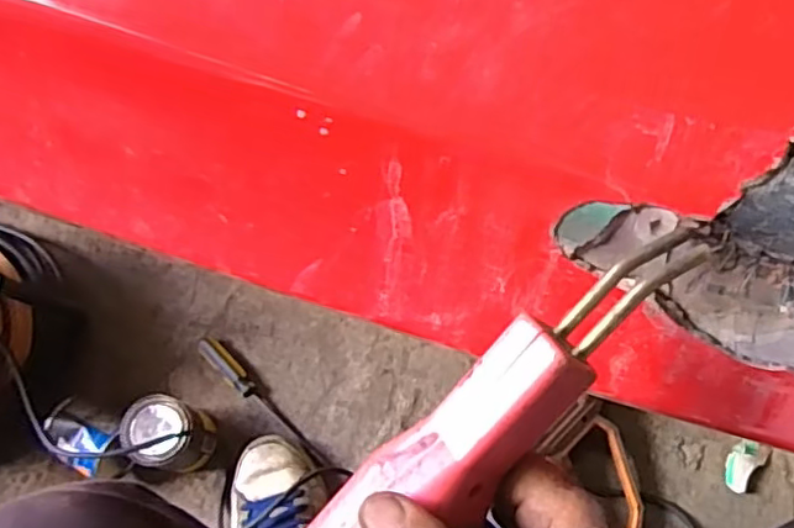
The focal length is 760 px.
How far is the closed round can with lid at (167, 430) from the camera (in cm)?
79.9
